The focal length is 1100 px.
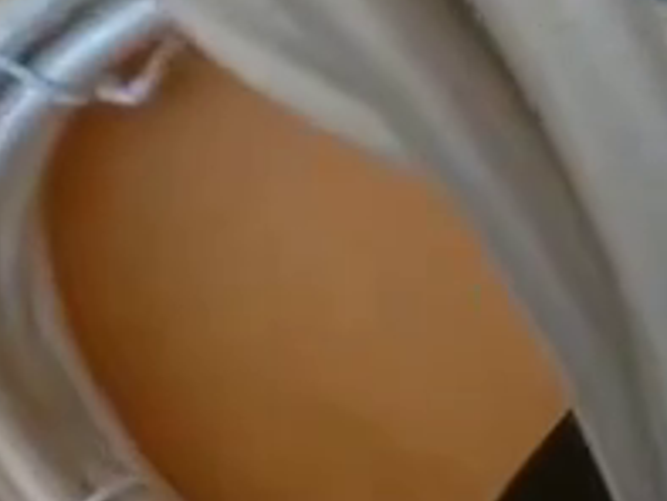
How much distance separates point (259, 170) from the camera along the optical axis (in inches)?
5.72

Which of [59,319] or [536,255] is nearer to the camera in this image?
[536,255]

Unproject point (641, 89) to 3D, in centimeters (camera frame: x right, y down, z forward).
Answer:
(1.8, -0.9, 6.2)

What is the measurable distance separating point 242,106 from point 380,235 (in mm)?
24

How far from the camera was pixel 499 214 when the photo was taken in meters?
0.070

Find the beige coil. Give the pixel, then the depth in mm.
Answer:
(570, 211), 69 mm

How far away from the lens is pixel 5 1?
0.462ft

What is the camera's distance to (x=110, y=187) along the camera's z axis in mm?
153

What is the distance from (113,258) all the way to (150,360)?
1.5 centimetres

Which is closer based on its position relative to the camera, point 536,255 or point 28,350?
point 536,255

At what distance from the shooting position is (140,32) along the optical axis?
0.445 ft

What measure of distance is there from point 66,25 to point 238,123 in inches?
0.91

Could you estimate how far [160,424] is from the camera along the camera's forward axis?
16.1 cm

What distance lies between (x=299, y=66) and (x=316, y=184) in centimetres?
6.2

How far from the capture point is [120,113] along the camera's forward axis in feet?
0.488

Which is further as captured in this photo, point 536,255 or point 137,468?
point 137,468

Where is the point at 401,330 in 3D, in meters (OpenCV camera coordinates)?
(0.009, 0.011, 0.146)

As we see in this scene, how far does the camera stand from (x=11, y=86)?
14.3cm
